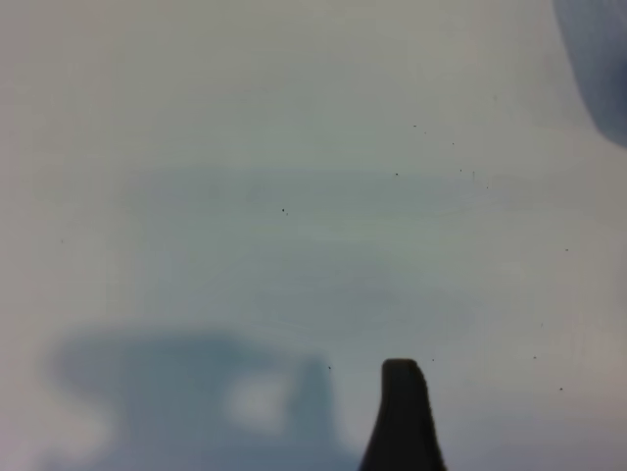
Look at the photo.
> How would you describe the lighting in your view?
Dim and cool, with soft shadows
> How far back from the lens is the bare desk seen at x=294, y=147, in millimeters? Just the number.
225
> Give me the range from the camera to the spot at x=72, y=63. Report lengths in millimeters. Just the number.
224
> Who's closer to the camera, the spot at x=460, y=58 or the spot at x=69, y=398?
spot at x=69, y=398
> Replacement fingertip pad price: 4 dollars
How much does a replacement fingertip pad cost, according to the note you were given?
A replacement fingertip pad costs 4 dollars.
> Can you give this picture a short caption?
Speckled pale surface with soft shadows
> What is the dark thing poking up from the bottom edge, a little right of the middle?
A black gripper finger
